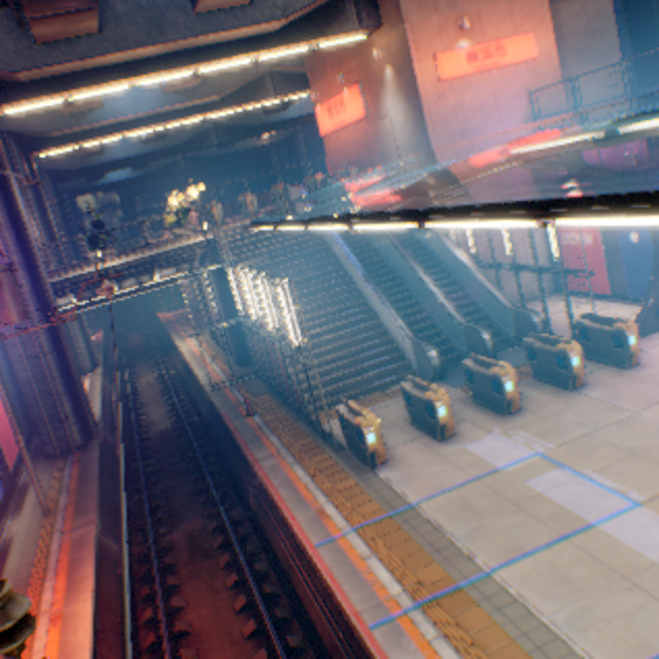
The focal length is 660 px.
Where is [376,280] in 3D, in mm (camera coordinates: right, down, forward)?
(1703, -1839, 24768)

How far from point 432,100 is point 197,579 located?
19233mm

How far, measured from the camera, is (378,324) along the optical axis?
24.3 m

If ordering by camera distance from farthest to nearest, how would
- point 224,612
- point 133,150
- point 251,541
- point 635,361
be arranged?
point 133,150 > point 635,361 > point 251,541 > point 224,612

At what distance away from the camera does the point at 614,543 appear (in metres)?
11.7

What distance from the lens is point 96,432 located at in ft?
82.8

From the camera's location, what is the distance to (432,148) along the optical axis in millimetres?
26088

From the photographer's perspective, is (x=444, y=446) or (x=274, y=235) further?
(x=274, y=235)

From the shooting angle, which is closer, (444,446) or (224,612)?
(224,612)

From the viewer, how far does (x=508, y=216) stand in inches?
227

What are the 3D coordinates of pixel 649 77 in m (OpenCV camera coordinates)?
(15.23, -12.05, 31.89)

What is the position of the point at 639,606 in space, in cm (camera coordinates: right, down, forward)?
(460, 411, 1019)

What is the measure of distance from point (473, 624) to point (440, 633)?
1.76ft

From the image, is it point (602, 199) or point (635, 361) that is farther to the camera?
point (635, 361)

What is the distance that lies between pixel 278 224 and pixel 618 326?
10693mm

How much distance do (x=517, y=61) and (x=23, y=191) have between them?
2546cm

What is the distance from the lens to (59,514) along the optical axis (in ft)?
61.8

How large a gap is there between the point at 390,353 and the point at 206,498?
7.97m

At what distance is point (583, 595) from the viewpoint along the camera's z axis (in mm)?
10672

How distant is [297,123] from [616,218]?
199ft

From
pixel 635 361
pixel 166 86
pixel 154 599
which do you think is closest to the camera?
pixel 154 599

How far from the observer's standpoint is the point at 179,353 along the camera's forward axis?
130 ft

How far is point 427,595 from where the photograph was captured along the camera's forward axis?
11.6 metres
